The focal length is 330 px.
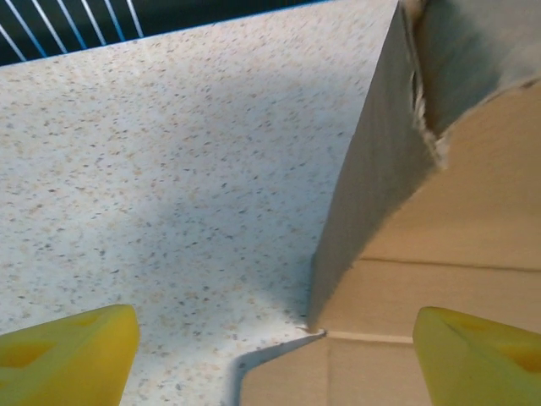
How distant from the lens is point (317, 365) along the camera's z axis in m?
0.186

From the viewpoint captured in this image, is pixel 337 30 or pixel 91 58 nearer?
pixel 91 58

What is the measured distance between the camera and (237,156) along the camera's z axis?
252mm

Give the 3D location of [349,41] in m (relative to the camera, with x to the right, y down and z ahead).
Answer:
(0.077, -0.157, 0.318)

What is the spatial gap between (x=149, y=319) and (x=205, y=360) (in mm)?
42

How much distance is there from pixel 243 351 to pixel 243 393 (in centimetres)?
2.1

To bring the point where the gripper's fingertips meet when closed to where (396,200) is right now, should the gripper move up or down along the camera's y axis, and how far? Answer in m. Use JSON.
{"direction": "up", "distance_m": 0.035}

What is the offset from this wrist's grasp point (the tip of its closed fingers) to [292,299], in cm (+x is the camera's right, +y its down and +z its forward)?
(1.2, 2.6, 11.0)

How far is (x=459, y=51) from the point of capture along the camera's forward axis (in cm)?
6.2

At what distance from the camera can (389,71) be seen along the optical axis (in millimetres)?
81

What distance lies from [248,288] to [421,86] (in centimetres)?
16.6

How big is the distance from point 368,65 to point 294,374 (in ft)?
0.869

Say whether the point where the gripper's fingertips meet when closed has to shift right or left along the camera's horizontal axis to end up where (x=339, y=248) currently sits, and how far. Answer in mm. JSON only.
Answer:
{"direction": "right", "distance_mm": 25}

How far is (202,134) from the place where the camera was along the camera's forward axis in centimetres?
26.0

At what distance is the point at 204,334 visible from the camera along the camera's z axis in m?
0.193

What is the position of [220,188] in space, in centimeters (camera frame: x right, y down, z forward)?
(-3.6, -1.0, 23.8)

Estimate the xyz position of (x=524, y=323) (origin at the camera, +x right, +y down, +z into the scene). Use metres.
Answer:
(0.155, 0.074, 0.199)

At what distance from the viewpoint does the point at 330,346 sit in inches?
7.53

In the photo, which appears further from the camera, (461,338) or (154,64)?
(154,64)

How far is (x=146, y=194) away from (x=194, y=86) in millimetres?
110

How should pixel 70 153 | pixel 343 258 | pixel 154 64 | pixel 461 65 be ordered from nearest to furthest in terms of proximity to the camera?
pixel 461 65 → pixel 343 258 → pixel 70 153 → pixel 154 64

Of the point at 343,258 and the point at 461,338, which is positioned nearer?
the point at 461,338

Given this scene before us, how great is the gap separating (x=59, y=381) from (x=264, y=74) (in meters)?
0.277

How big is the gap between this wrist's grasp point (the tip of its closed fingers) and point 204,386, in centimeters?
11.6

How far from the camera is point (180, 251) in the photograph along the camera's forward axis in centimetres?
21.5

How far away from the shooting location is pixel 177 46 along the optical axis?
307mm

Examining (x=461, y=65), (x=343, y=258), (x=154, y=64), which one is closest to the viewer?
(x=461, y=65)
